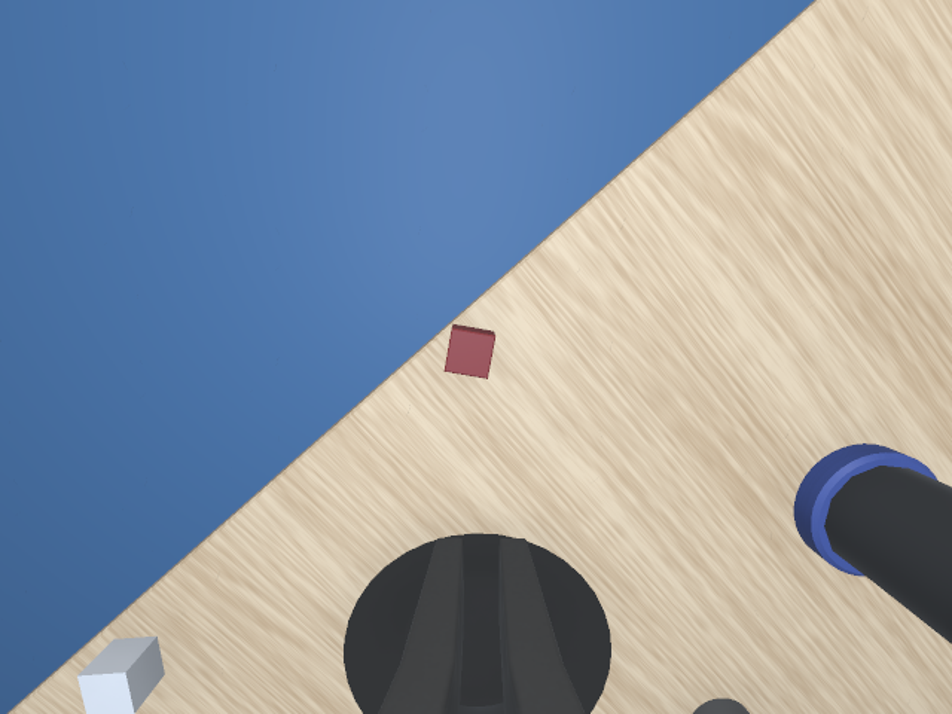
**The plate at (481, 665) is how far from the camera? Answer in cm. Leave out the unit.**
34.5

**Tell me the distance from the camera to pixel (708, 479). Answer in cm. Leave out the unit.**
32.7

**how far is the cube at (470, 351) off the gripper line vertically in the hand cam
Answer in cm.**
0.5 up

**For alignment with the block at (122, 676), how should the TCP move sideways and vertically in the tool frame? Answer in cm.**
23.7 to the left; 21.1 down

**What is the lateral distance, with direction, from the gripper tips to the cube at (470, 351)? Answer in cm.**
0.6 to the left

